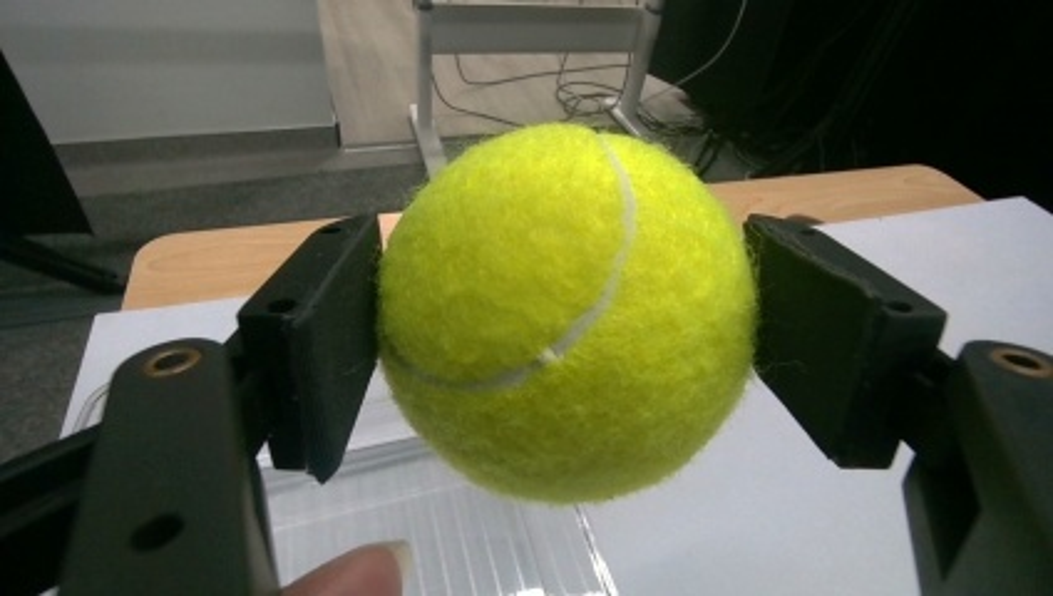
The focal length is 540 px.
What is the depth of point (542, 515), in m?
0.254
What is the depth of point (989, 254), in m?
0.472
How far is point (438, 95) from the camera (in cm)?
208.1
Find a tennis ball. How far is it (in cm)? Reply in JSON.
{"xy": [567, 301], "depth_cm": 8.2}
